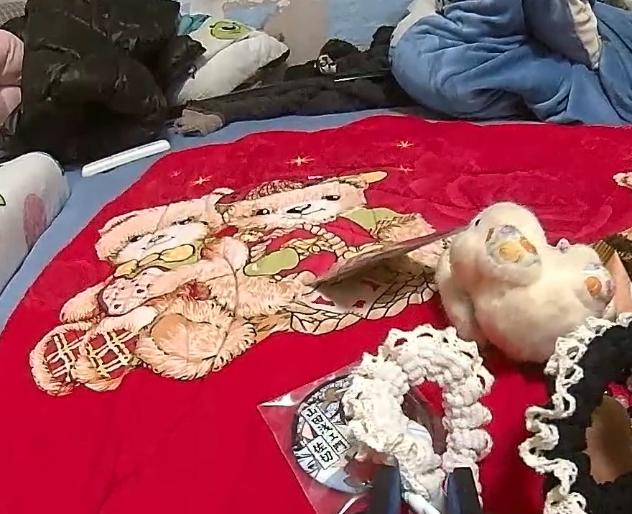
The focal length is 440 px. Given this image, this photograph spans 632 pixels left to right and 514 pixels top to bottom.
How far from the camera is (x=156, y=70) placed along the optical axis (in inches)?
36.80

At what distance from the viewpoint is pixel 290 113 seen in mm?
886

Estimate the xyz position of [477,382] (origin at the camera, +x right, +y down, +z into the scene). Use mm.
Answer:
(50, 39, 126)

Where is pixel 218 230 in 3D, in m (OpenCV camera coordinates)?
(-0.083, -0.025, 0.368)

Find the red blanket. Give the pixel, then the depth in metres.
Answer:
[133, 446], 0.171 metres

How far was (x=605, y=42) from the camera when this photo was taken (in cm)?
70.2

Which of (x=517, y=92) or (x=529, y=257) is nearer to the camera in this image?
(x=529, y=257)

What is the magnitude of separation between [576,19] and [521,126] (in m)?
0.303

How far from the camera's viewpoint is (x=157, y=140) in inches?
31.28

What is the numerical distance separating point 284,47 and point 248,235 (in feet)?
3.157

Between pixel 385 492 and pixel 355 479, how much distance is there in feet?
0.172

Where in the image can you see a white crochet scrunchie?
[420,403]

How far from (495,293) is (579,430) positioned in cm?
8.3

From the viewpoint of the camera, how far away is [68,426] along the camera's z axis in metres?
0.186

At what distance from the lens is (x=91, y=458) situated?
0.166m

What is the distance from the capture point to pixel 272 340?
0.225 meters

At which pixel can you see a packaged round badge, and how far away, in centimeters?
[327, 439], 15.9 centimeters

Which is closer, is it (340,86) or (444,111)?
(444,111)

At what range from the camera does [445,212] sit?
36.2cm

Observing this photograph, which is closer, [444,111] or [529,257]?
[529,257]
